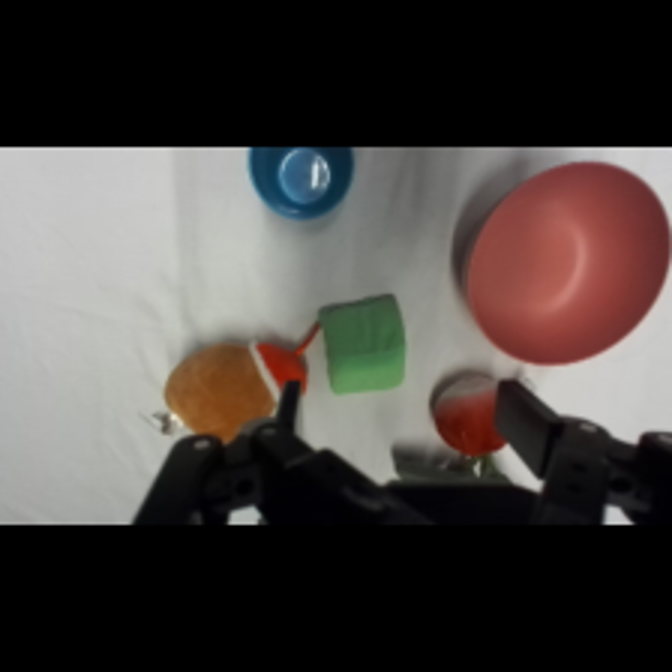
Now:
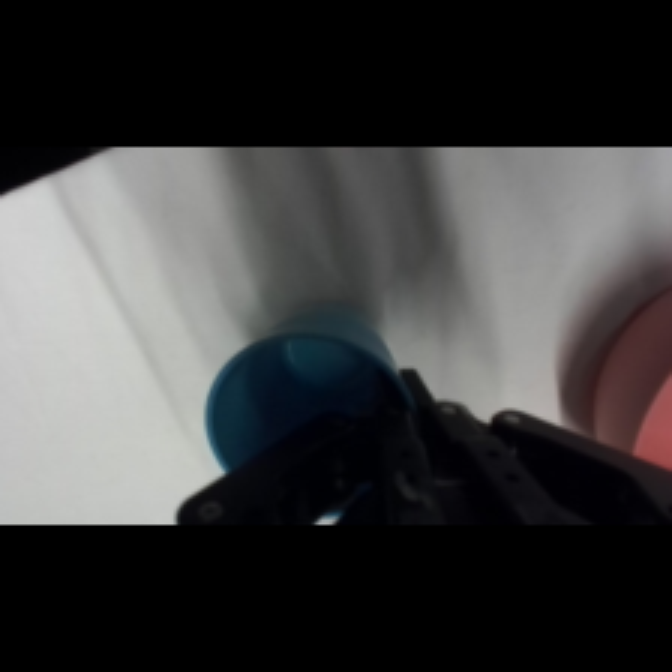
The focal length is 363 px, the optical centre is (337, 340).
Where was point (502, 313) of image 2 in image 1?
[434, 179]
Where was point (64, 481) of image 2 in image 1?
[125, 194]
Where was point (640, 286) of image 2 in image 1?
[509, 191]
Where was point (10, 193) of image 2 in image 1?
out of view
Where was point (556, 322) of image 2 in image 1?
[461, 197]
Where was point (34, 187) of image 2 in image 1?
out of view
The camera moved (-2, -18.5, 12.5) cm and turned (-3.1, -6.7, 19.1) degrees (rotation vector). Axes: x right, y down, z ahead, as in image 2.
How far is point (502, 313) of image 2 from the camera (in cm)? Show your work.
In image 1: (434, 179)
Lens distortion: small
Without the rotation = (434, 179) rotated by (3.1, 6.7, -19.1) degrees = (418, 118)
Disparity in y = 118 - 313 = -195 px
Pixels from centre = 118 - 340 = -222 px
Depth = (focal length * move down - pixels from centre * move ahead) / disparity = (363 * (-18.5) - (-222) * 12.5) / (-195) = (-6715.5 - (-2775)) / (-195) = -3940.5 / (-195) = 20.2 cm
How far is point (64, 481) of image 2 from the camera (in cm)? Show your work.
In image 1: (125, 194)
Lens distortion: small
Without the rotation = (125, 194) rotated by (3.1, 6.7, -19.1) degrees = (138, 249)
Disparity in y = 249 - 481 = -232 px
Pixels from centre = 249 - 340 = -91 px
Depth = (focal length * move down - pixels from centre * move ahead) / disparity = (363 * (-18.5) - (-91) * 12.5) / (-232) = (-6715.5 - (-1137.5)) / (-232) = -5578 / (-232) = 24.0 cm
